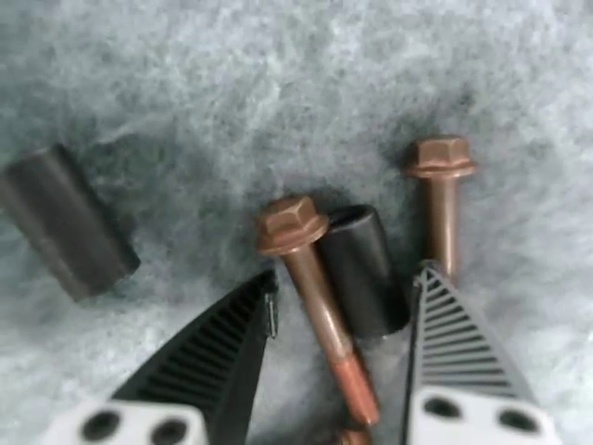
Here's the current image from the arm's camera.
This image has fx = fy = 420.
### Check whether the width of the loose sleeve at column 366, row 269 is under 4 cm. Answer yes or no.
yes

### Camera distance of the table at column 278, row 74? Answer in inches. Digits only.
4.3

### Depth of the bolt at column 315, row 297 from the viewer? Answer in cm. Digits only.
11.7

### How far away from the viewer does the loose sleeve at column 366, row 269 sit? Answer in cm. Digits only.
11.4

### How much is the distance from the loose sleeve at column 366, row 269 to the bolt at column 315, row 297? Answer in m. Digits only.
0.016

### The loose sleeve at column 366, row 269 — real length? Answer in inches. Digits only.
1.5

